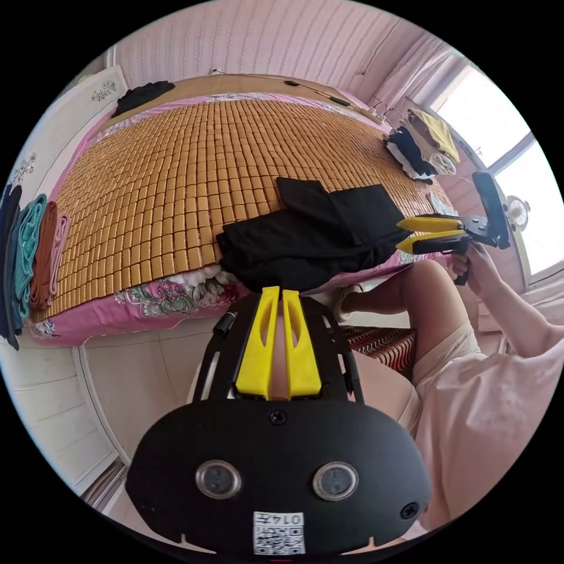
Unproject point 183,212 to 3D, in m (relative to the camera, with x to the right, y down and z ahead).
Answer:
(-0.230, -0.172, 0.314)

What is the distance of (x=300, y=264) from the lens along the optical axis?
34.6 cm

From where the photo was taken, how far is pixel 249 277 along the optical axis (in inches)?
12.15

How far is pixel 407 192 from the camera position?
56.5cm

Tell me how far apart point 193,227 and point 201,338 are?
69.0cm

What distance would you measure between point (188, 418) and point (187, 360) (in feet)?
3.11

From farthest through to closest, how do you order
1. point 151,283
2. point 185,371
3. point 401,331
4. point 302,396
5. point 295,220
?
point 185,371, point 401,331, point 295,220, point 151,283, point 302,396

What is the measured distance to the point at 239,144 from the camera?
41.1 centimetres

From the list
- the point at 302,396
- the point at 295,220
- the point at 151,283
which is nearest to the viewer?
the point at 302,396

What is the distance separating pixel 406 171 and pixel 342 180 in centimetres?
55.6

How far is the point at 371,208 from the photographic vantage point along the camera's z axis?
0.45 meters

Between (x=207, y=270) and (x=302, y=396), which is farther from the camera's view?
(x=207, y=270)

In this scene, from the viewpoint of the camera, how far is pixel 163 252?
0.933 ft

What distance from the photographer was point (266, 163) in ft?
1.33

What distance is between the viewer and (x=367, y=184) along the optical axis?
48.7cm

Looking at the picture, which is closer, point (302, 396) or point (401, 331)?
point (302, 396)

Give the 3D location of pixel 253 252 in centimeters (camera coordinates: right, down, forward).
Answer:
(-6.0, -6.8, 31.5)

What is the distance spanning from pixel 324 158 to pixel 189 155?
17.77 inches

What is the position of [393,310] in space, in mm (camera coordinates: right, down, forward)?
(511, 105, 671)

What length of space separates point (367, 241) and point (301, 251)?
7.70 inches

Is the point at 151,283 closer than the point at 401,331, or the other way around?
the point at 151,283

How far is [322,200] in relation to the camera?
39.3 centimetres

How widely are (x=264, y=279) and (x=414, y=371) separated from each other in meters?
0.50
